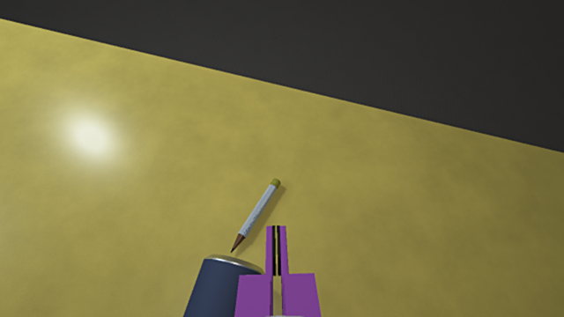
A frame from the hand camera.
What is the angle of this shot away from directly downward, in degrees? 29°
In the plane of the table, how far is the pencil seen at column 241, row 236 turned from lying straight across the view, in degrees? 60°
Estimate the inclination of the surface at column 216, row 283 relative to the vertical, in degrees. 72°
